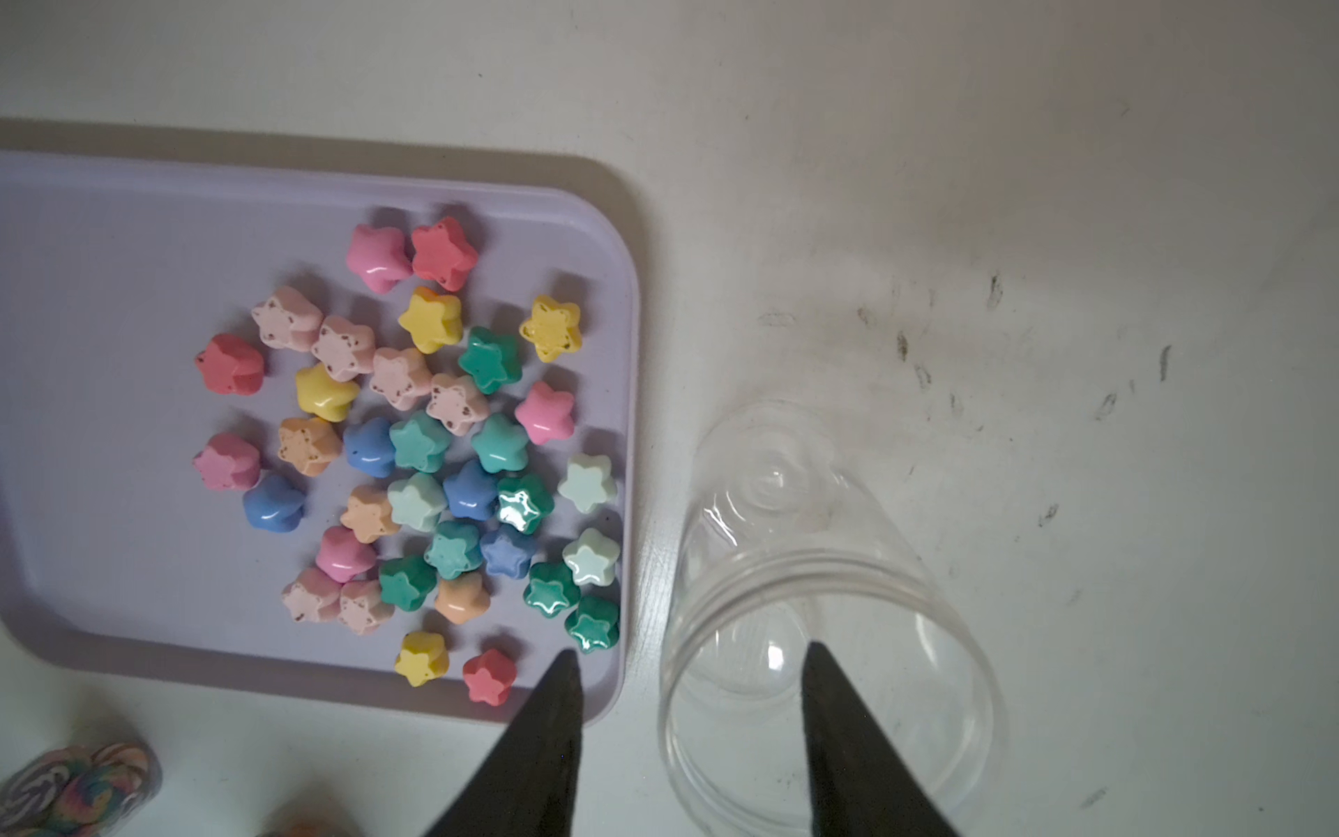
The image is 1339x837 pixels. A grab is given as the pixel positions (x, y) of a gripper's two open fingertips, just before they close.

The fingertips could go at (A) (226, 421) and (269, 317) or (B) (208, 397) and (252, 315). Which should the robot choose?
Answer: B

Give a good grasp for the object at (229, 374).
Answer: [[232, 410], [255, 320]]

